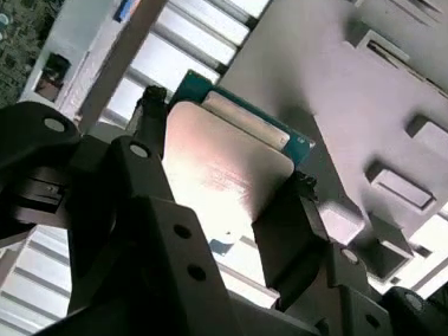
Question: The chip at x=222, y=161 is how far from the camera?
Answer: 5.6 in

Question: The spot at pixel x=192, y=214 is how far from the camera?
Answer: 3.7 in

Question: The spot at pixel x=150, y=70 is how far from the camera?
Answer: 14.1 in

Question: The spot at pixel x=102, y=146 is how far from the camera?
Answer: 4.5 in

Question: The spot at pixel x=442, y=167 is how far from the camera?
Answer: 15.4 in

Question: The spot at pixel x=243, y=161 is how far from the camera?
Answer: 5.7 in

